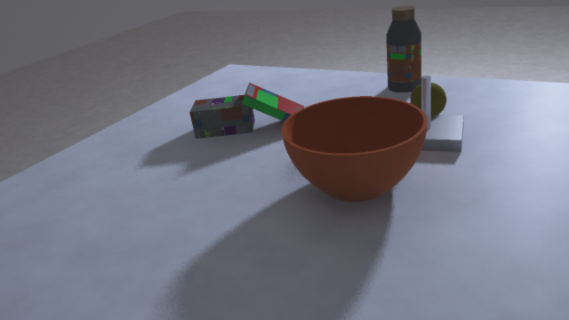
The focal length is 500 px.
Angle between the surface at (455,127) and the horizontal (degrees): 0
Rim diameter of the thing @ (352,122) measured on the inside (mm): 128
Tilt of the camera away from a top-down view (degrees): 63
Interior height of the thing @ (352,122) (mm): 60
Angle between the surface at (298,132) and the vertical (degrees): 15
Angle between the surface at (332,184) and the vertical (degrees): 27
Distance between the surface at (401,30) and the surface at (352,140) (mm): 220
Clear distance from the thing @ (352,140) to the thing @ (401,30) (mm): 187
